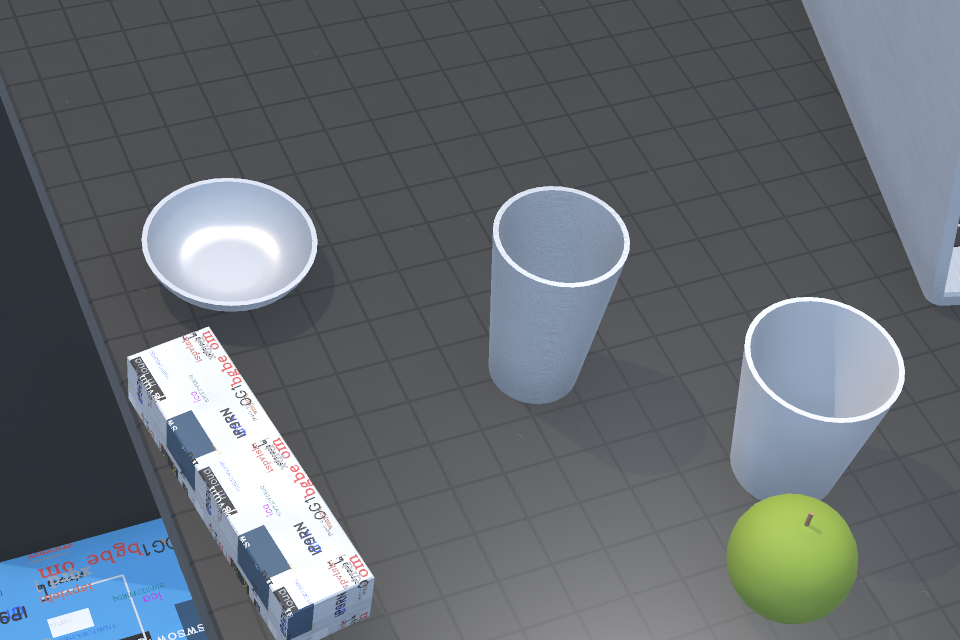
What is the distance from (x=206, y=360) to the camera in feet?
3.322

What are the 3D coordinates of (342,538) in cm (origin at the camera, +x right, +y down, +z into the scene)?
(-6.9, 11.0, 94.8)

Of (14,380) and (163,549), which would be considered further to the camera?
(163,549)

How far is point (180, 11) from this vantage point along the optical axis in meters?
1.250

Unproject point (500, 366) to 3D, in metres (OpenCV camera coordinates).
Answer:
(0.011, 0.026, 1.055)

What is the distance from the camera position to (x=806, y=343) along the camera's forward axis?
1034mm

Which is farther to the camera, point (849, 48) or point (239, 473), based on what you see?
point (849, 48)

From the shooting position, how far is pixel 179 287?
3.546 feet

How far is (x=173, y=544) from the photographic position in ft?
3.301

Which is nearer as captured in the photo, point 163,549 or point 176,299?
point 176,299

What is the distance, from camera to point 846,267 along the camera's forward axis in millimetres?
1166

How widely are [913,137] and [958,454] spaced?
0.629 ft

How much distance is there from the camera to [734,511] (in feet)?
3.393

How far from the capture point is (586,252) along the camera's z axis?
1043 millimetres

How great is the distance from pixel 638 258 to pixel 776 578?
26.7 cm

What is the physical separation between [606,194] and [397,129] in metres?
0.139

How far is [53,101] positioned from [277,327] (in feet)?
0.750
